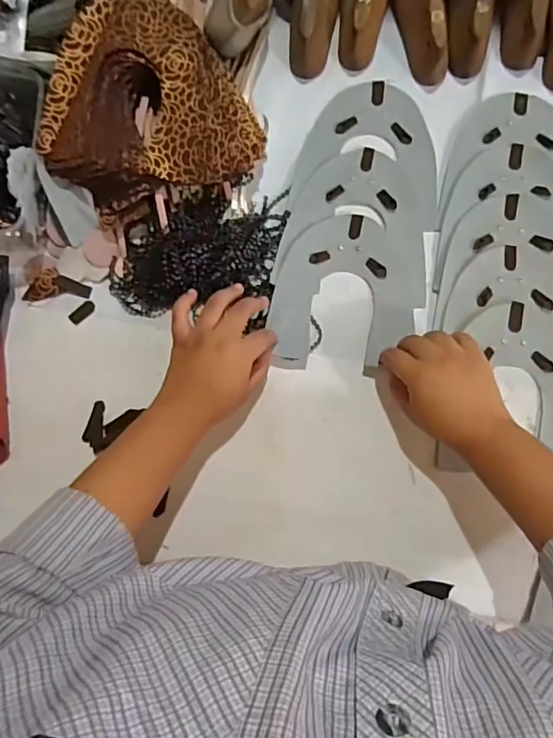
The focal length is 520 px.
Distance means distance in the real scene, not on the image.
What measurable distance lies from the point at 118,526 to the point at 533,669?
270mm

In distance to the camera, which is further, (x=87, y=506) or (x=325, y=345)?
(x=325, y=345)

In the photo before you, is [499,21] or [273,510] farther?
[499,21]

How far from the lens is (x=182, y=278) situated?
1.645 ft

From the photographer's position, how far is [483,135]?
55.3cm

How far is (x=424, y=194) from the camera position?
540 millimetres

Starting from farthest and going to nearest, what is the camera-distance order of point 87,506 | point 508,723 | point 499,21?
point 499,21
point 87,506
point 508,723

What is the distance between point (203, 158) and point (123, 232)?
0.356ft

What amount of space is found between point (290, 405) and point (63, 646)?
0.31m

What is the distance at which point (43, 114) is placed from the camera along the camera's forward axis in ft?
1.59

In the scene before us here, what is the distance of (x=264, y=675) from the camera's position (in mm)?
187

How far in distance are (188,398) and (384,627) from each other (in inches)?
9.36

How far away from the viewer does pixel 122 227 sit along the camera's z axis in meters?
0.52

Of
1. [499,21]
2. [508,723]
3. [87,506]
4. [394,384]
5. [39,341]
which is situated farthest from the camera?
[499,21]

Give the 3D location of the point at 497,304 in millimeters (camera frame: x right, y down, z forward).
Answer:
(217, -63, 510)

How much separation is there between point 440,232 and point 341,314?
0.435 feet

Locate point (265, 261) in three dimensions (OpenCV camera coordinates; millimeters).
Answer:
(-11, -108, 530)

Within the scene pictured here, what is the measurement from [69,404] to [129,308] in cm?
11.0

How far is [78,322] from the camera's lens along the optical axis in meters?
0.53

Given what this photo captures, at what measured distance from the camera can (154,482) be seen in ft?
1.34

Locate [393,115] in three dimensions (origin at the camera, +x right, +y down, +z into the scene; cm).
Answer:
(12.4, -26.9, 56.2)

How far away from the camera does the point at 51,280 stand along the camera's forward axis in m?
0.53

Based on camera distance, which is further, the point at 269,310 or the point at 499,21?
the point at 499,21
